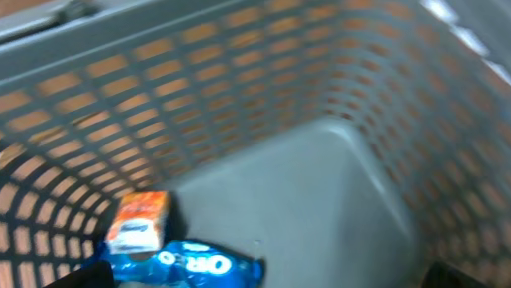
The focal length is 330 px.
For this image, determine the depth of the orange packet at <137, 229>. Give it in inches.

The camera is 13.6 inches from the orange packet at <137, 229>.

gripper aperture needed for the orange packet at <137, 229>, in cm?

Maybe 5.3 centimetres.

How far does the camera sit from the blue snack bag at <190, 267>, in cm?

Roughly 36.2 centimetres from the viewpoint.

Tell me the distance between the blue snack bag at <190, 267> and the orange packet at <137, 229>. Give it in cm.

Around 7.2 centimetres, point to point.

